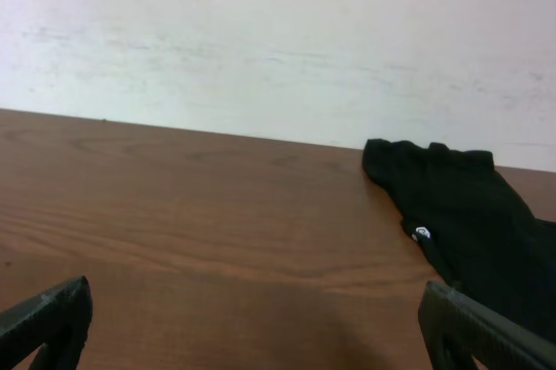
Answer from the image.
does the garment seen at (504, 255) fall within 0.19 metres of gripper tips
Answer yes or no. No
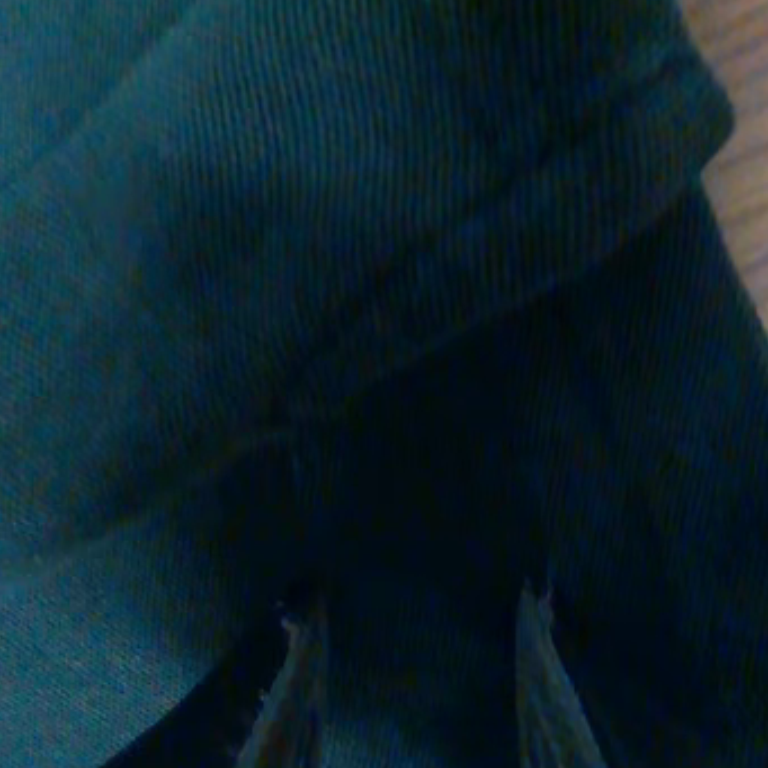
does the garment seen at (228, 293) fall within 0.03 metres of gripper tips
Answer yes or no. No
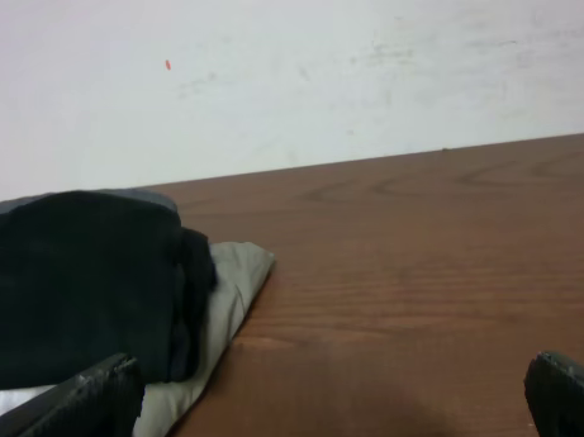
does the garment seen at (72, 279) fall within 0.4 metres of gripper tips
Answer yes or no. Yes
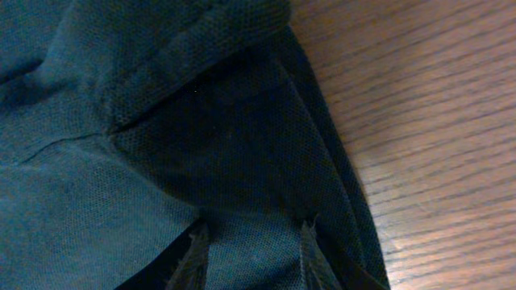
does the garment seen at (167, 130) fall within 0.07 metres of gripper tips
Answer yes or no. Yes
